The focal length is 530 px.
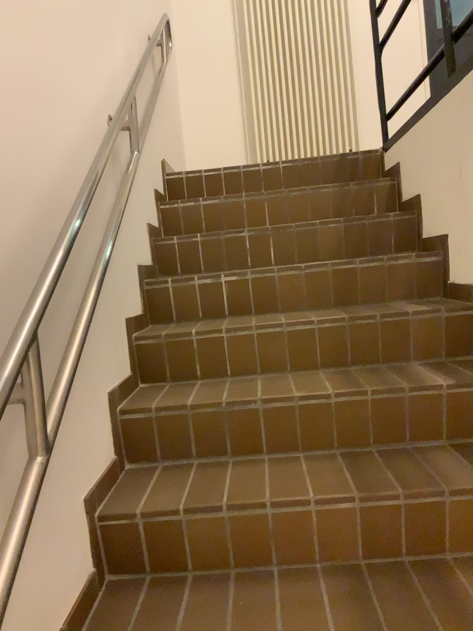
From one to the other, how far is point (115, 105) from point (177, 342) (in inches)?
35.9

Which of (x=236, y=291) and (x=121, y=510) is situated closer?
(x=121, y=510)

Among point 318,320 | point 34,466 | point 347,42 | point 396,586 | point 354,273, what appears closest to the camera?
point 34,466

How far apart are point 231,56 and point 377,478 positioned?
3.56m

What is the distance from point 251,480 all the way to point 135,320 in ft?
2.56

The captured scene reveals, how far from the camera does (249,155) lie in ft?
13.1

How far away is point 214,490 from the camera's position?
1.33m

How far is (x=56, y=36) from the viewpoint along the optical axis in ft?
4.39

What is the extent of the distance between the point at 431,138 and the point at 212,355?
1165mm

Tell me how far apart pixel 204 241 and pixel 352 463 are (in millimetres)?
1278

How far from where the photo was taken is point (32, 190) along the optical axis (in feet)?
3.62

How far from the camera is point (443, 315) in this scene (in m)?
1.76

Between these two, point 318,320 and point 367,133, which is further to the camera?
point 367,133

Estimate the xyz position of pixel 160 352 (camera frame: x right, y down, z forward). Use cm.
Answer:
(-26, 15, 182)

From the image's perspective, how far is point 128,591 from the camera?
1248mm

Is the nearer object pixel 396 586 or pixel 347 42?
pixel 396 586

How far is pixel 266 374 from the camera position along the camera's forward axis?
1.76 metres

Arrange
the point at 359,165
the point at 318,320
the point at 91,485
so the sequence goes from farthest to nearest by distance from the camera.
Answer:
1. the point at 359,165
2. the point at 318,320
3. the point at 91,485

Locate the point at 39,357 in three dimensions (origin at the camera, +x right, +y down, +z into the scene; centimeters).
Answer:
(-38, 9, 101)

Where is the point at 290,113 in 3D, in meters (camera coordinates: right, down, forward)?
(0.41, -1.44, 3.88)

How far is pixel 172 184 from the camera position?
289 cm

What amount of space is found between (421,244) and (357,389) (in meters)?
0.91

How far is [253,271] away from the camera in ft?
7.04
